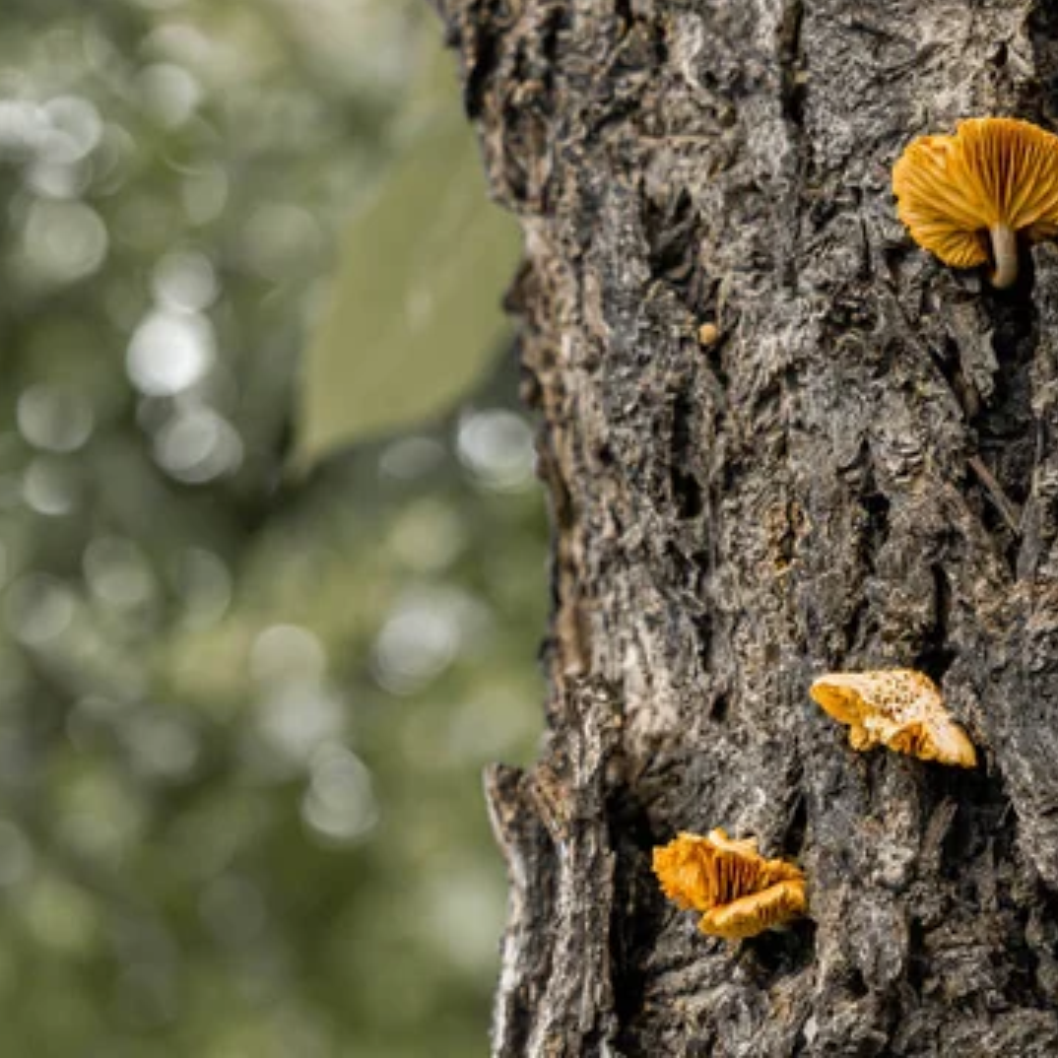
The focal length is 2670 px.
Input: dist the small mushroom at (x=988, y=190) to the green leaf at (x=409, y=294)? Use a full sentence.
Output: A straight line from the small mushroom at (x=988, y=190) to the green leaf at (x=409, y=294) would be 18.8 centimetres long.
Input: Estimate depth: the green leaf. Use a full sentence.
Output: The green leaf lies at roughly 52.7 centimetres from the camera.
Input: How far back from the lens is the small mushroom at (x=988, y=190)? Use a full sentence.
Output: The small mushroom at (x=988, y=190) has a depth from the camera of 36.4 centimetres.
